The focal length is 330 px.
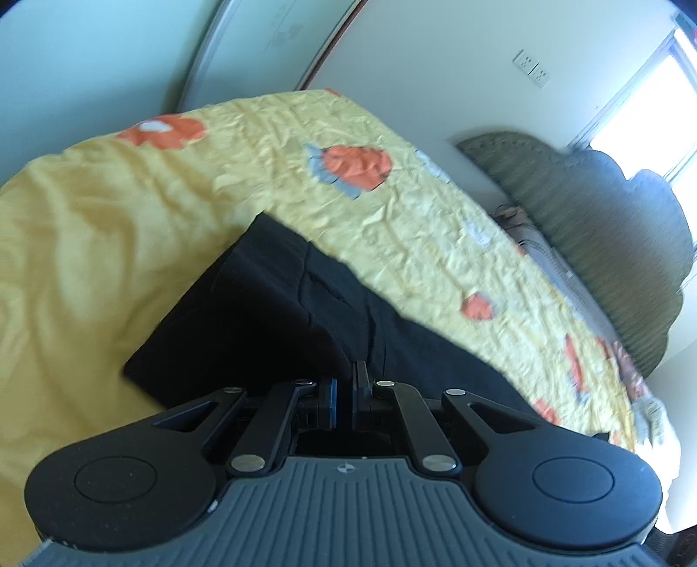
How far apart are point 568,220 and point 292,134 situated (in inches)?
56.51

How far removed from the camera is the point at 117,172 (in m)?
0.19

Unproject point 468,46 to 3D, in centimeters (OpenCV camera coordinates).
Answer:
(51.8, -103.6, 100.2)

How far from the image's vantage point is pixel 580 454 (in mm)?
53

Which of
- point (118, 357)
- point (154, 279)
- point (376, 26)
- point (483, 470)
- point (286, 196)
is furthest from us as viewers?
point (376, 26)

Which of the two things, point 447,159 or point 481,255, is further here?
point 447,159

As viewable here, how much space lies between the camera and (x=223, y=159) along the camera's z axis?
272 millimetres

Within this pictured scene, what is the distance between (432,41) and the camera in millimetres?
1037

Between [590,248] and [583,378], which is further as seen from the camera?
[590,248]

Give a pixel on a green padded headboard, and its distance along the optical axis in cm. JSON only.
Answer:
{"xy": [588, 218], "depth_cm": 120.4}

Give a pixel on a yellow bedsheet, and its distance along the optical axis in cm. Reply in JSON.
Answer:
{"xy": [109, 218], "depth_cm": 17.2}

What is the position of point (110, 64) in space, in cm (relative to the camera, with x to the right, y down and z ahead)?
(-47.7, -46.5, 40.3)

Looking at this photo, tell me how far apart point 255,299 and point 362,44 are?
4.835ft

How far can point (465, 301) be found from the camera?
40.5cm

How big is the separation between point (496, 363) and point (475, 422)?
335 mm

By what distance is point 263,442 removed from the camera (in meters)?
0.07

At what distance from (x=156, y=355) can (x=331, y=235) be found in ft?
0.68

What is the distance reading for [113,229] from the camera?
0.561 feet

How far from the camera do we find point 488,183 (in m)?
1.33
